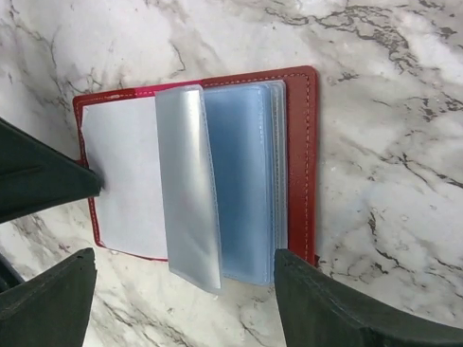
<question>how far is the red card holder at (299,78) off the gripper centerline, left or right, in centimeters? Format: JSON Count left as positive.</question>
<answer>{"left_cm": -5.1}</answer>
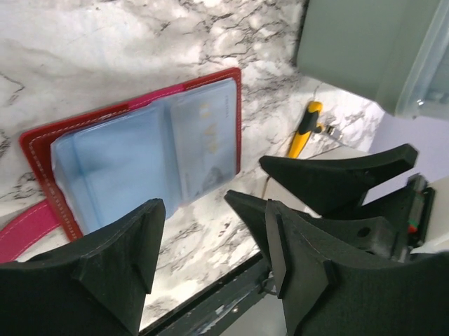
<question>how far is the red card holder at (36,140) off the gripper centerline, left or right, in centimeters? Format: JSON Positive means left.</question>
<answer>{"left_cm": 8.9}</answer>
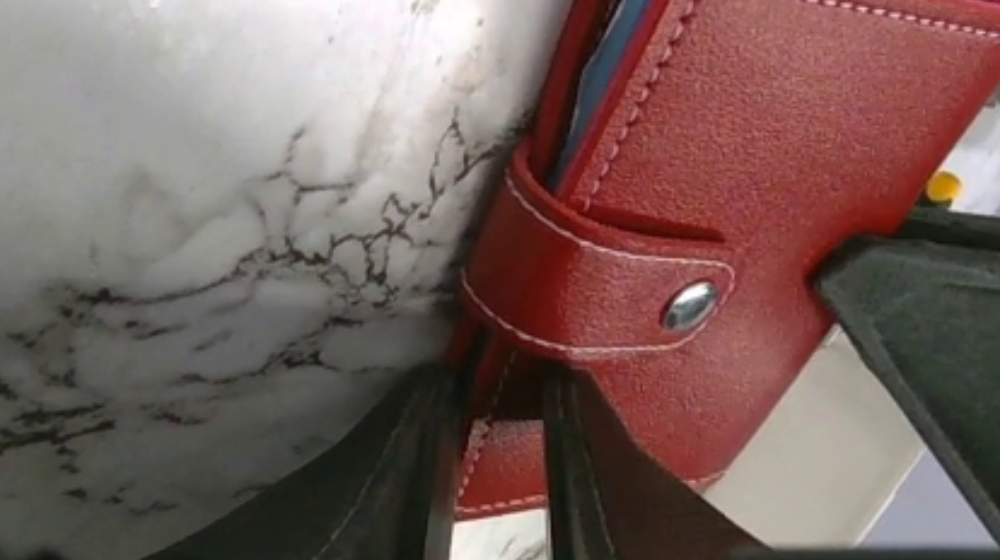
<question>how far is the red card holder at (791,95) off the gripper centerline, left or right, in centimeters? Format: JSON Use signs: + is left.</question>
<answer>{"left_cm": -4.1}</answer>
